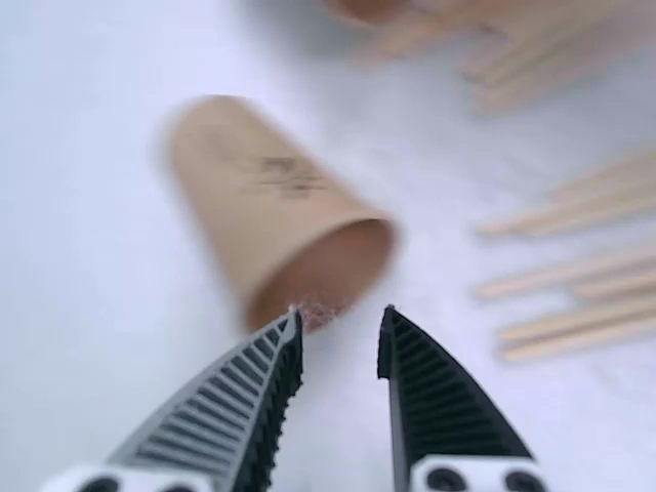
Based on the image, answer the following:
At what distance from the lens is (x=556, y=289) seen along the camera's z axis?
6.89 inches

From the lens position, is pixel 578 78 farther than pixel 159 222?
No

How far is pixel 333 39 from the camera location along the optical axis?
21.7 cm

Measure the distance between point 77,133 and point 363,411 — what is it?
25.1cm

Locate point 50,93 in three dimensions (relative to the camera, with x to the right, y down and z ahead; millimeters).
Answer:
(-188, -104, 314)

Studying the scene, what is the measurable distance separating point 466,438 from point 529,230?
0.380 ft

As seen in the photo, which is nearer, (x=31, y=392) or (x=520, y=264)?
(x=520, y=264)

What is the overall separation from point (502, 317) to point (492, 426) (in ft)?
0.340

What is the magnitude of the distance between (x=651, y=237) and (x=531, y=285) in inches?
1.68

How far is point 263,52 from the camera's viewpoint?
9.22 inches

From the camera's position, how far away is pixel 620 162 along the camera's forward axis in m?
0.167

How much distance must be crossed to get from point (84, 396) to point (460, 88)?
290 millimetres

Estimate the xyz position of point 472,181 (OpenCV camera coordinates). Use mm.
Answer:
(59, -27, 190)

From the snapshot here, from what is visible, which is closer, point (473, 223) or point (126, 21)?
point (473, 223)

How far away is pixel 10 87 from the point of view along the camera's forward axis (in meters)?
0.336

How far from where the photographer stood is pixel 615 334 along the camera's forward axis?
0.545 feet

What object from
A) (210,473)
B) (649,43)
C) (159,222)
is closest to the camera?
(210,473)

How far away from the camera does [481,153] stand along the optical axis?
0.188m

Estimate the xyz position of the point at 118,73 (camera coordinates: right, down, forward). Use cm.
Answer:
(-12.7, -10.6, 28.3)

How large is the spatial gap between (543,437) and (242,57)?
0.726 feet

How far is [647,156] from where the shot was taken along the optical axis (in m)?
0.163

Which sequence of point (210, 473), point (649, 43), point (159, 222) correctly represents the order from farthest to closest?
1. point (159, 222)
2. point (649, 43)
3. point (210, 473)

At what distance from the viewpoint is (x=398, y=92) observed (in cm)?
20.4
